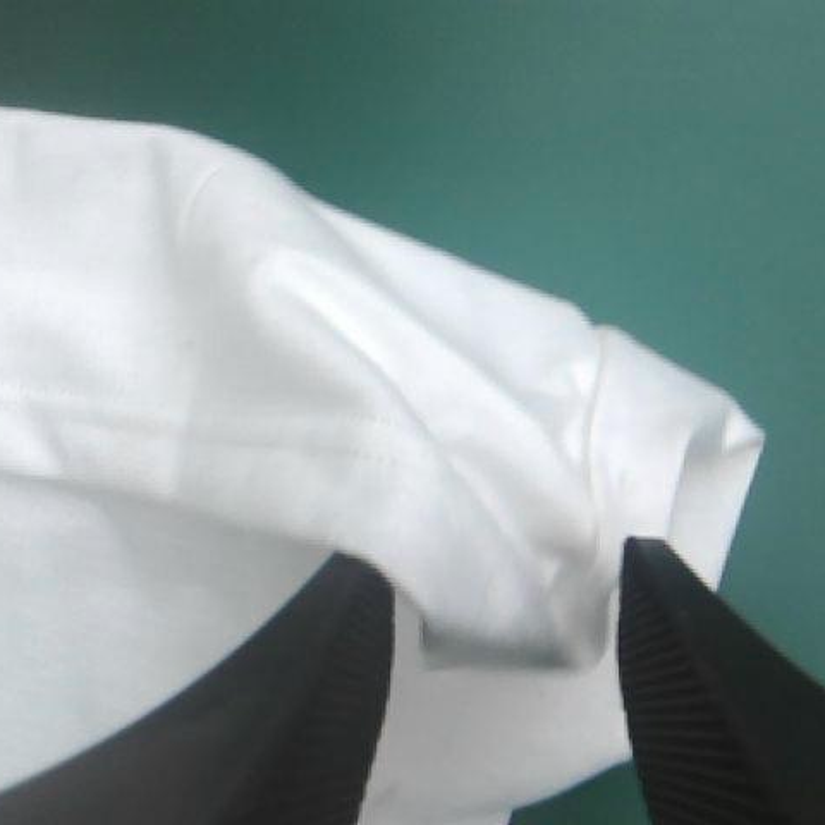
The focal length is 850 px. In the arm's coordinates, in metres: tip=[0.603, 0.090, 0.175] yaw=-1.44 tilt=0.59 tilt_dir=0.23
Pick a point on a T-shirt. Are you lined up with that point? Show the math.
T-shirt: pixel (208, 342)
Going straight down, the gripper lands at: (514, 589)
Offset right in the image ≈ -0.064 m
Offset up in the image ≈ 0.048 m
Image right, in the arm's axes = (cos(yaw), sin(yaw)) = (cos(-1.44), sin(-1.44)) = (0.130, -0.991)
Image up, in the arm's axes = (-sin(yaw), cos(yaw)) = (0.991, 0.130)
Move = offset right × image right + offset up × image up = -0.064 × (0.130, -0.991) + 0.048 × (0.991, 0.130) = (0.039, 0.070) m
New position = tip + move = (0.603, 0.090) + (0.039, 0.070) = (0.642, 0.160) m
Distance to move = √(0.039² + 0.070²) = 0.080 m
Lined up (within 0.02 m)? 0.080 ≥ 0.02, so no
